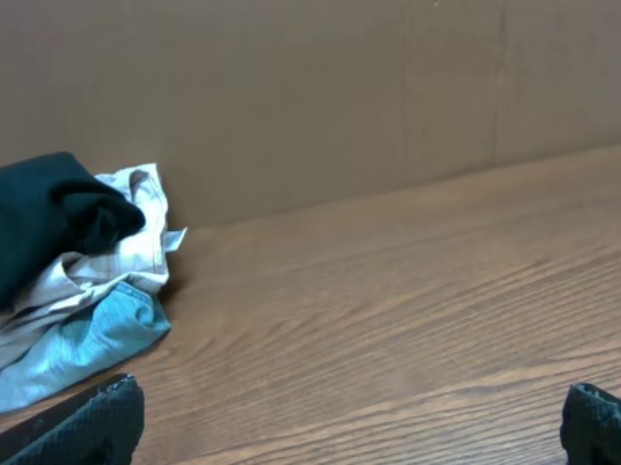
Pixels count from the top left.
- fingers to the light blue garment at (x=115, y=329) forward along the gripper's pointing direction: 21.9 cm
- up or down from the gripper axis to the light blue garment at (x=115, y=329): down
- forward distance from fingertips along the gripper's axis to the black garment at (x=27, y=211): 23.1 cm
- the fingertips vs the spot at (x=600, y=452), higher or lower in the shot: higher
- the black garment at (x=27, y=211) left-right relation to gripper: left
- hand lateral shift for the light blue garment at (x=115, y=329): 19.6 cm to the left
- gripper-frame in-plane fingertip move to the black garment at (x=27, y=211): 24.5 cm to the left, 4.9 cm down
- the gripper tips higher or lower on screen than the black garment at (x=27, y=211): lower
